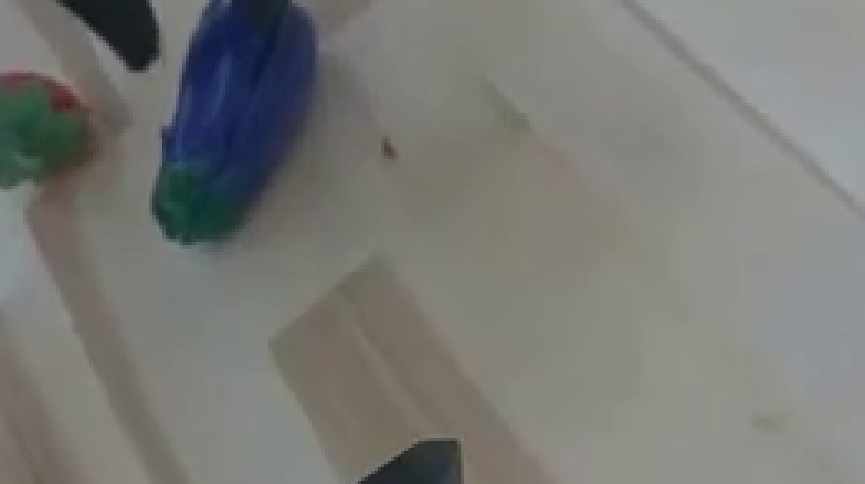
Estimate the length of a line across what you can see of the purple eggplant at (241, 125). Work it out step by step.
Actual span ≈ 3.1 cm
Edges: (178, 107), (292, 141)
Apparent span = √((292 - 178)² + (141 - 107)²) = 119 px
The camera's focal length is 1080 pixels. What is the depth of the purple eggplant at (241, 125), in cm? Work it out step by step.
Distance from the camera = focal length × actual span / apparent span = 1080 × 3.1 / 119 = 28.1 cm
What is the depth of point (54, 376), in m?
0.301
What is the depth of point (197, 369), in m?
0.287
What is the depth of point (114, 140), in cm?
33.3
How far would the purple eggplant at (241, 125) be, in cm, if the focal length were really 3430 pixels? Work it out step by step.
Distance from the camera = focal length × actual span / apparent span = 3430 × 3.1 / 119 = 89.4 cm
